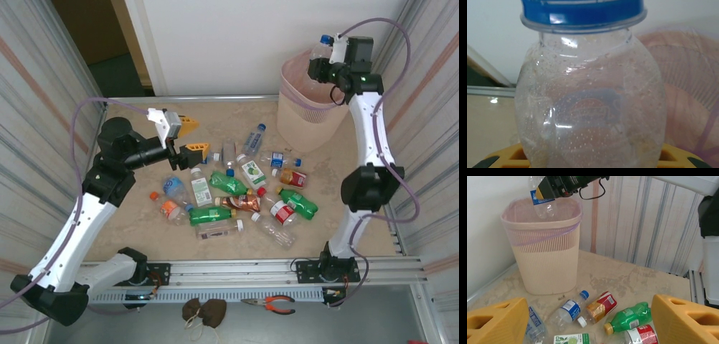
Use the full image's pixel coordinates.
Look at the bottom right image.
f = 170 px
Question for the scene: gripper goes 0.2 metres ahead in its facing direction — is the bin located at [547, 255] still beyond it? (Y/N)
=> Y.
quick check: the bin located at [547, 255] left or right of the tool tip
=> left
